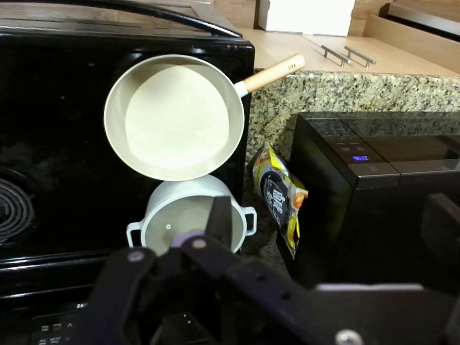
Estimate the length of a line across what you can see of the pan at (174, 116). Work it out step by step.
Physical size ≈ 26.2 cm
Edges: (203, 60), (204, 174)
Size in pixels = √((204 - 203)² + (174 - 60)²) = 114 px
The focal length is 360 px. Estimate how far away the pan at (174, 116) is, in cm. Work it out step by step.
Distance = focal length × physical size / size in pixels = 360 × 26.2 / 114 = 82.7 cm
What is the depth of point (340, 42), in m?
1.499
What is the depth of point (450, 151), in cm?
85.0
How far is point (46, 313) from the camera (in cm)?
81.8
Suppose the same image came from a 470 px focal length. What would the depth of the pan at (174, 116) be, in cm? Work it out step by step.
Distance = focal length × physical size / size in pixels = 470 × 26.2 / 114 = 108.0 cm
